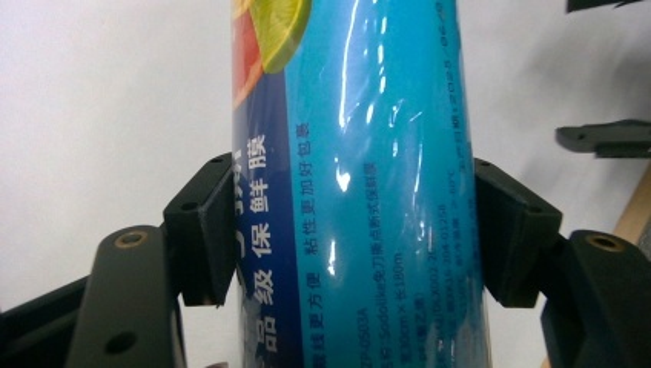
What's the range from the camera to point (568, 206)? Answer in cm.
21.8 cm.
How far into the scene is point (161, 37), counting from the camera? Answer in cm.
21.4 cm.
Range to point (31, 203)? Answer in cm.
19.0 cm.
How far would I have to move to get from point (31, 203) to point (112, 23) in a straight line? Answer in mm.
121 mm.
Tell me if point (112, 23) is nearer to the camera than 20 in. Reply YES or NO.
YES.
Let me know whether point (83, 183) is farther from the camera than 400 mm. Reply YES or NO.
NO.
